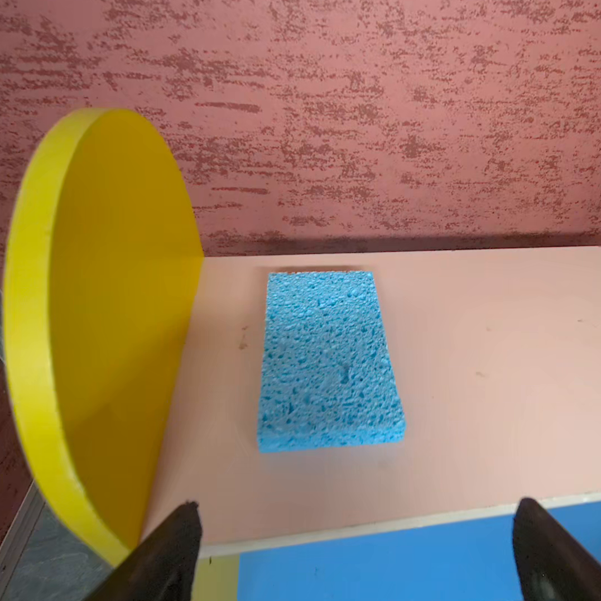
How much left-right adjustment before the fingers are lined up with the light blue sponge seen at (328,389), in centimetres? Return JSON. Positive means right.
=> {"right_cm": -1.5}
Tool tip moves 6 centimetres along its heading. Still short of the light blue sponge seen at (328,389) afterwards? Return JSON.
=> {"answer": true}
